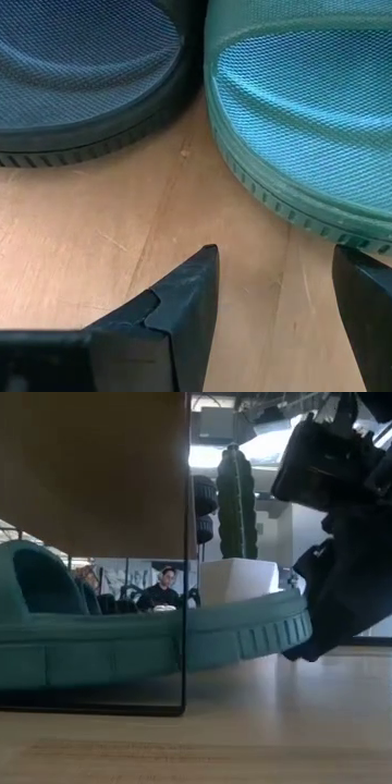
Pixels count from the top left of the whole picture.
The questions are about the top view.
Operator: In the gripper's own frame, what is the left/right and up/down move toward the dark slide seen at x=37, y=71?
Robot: Left: 79 mm, up: 56 mm
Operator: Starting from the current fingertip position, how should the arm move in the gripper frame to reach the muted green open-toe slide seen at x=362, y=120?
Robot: Right: 29 mm, up: 41 mm, forward: 13 mm
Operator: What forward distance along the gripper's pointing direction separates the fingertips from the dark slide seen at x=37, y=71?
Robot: ~32 mm
